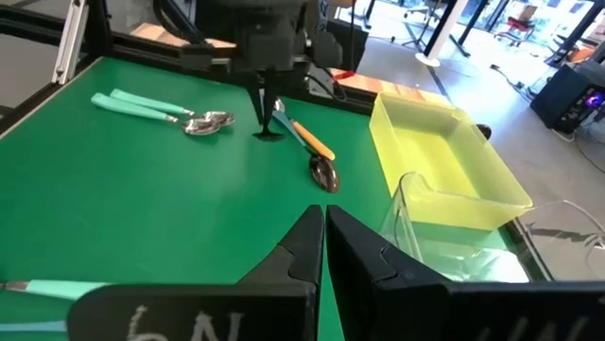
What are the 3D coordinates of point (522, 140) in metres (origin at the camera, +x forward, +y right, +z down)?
(2.548, 1.858, -0.220)

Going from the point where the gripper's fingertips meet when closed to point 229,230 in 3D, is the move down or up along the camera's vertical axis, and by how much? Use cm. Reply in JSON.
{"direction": "down", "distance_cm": 5.8}

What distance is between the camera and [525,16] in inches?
153.00

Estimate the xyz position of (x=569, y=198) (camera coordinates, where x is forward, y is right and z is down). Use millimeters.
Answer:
(2079, 1842, 216)

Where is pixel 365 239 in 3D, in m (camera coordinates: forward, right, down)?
(0.079, 0.016, 0.018)

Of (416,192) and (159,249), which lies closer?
(159,249)

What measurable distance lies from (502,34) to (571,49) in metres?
0.805

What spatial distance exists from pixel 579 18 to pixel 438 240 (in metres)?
4.694

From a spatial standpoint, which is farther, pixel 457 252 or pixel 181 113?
pixel 181 113

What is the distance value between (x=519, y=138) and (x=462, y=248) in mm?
2686

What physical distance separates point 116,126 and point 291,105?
30.2cm

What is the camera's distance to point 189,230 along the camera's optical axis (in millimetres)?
358

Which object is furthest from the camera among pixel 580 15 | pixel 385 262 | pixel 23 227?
pixel 580 15

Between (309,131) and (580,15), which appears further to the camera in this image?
(580,15)

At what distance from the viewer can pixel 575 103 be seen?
104.97 inches

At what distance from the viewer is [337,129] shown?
1.899ft

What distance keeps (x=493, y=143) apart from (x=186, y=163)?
2610 millimetres

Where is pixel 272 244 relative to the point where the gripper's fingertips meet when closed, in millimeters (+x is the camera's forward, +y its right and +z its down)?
(261, -44, 75)

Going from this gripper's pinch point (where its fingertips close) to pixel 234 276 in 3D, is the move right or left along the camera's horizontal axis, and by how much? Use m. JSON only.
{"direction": "left", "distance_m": 0.082}

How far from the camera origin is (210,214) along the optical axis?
0.381 metres

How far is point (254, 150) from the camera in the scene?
48.5cm

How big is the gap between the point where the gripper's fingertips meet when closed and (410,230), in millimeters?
212

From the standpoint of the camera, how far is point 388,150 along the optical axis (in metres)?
0.507

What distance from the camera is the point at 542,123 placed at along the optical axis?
288.9cm

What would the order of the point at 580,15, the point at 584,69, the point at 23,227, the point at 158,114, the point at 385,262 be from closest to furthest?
the point at 385,262, the point at 23,227, the point at 158,114, the point at 584,69, the point at 580,15

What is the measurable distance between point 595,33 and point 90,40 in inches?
189.15

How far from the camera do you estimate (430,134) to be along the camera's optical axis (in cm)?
63.0
